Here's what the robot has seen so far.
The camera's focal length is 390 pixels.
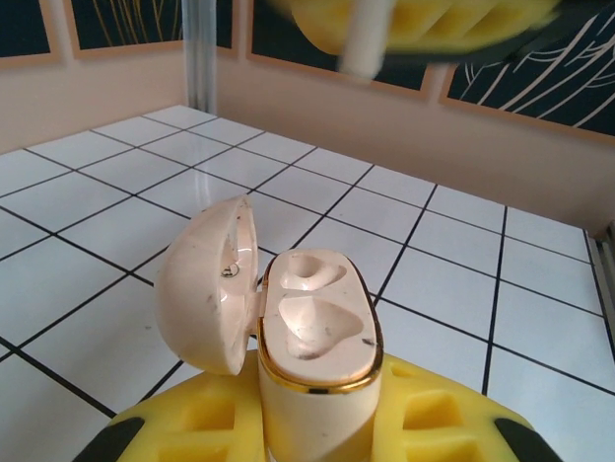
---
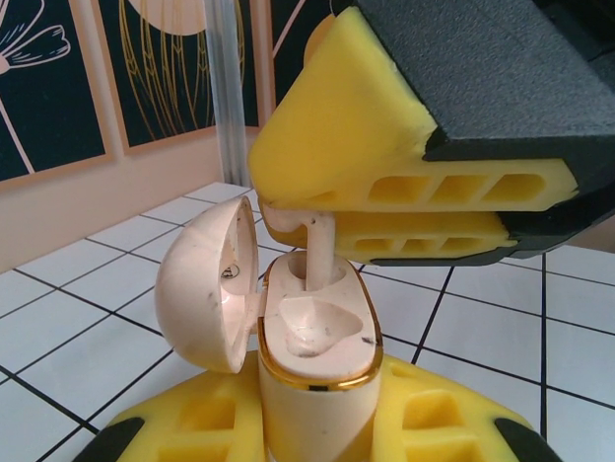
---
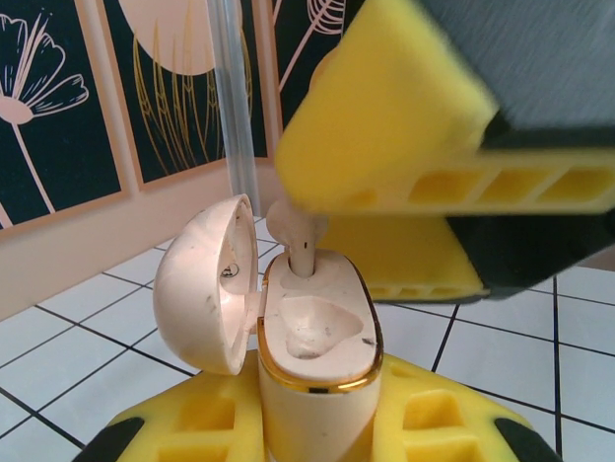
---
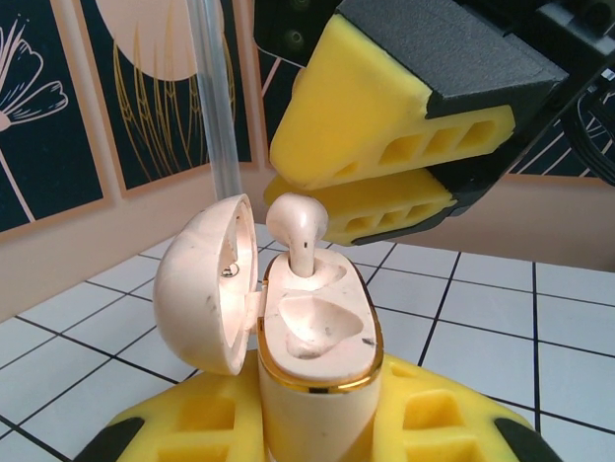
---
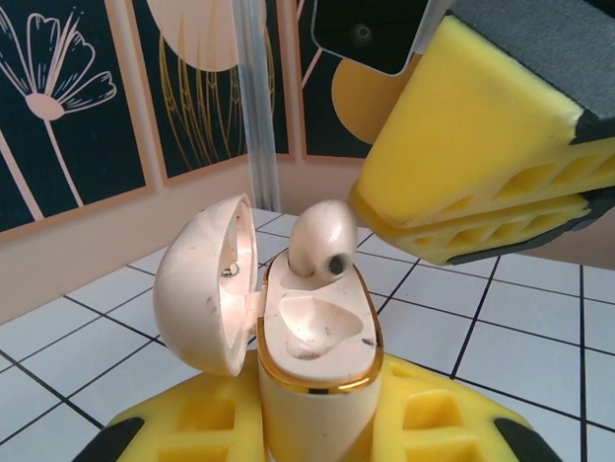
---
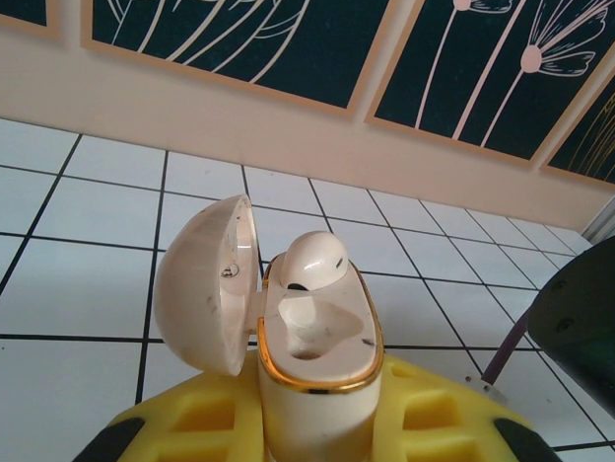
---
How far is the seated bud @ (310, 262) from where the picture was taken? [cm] 8.3 cm
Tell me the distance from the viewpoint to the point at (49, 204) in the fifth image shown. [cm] 50.8 cm
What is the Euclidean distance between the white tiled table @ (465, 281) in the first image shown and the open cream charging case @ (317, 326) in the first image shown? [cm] 35.6 cm
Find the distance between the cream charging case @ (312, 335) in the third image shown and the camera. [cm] 7.2 cm
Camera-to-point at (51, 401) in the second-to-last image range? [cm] 35.7 cm
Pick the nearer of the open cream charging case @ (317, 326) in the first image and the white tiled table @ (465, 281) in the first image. The open cream charging case
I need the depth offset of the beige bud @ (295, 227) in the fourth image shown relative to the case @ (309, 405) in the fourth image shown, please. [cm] 2.7 cm
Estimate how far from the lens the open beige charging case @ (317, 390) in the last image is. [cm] 5.9 cm
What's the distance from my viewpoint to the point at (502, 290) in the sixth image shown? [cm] 50.4 cm
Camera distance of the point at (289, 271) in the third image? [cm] 8.6 cm
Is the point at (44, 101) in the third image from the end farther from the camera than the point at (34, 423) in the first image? Yes
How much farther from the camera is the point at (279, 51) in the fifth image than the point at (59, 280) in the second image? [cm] 27.1 cm
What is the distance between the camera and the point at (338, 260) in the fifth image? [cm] 8.2 cm
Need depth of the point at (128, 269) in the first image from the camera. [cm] 34.6 cm
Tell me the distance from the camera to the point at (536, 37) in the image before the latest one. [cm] 7.4 cm
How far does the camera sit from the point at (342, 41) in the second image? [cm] 7.3 cm
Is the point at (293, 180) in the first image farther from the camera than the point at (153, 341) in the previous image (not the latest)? Yes
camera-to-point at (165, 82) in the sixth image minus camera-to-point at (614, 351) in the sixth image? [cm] 34.9 cm
